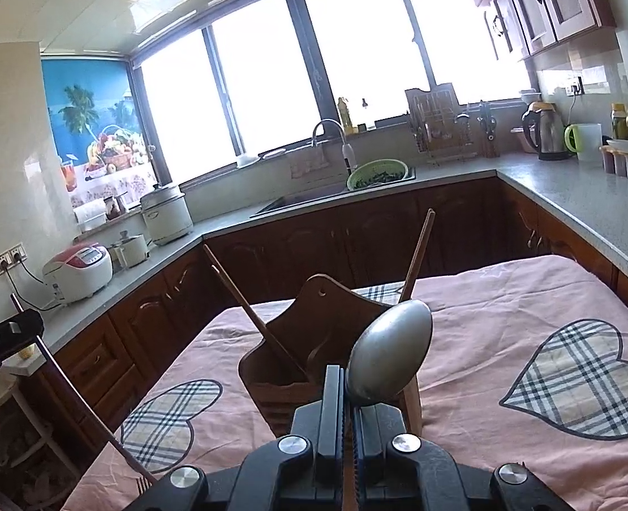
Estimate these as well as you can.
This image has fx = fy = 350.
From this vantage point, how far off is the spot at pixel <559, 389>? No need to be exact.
About 1 ft from the camera.
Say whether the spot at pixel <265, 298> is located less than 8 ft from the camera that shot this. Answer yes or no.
Yes
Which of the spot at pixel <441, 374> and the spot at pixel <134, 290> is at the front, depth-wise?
That would be the spot at pixel <441, 374>.
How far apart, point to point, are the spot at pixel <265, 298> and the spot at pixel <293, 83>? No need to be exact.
roughly 5 ft
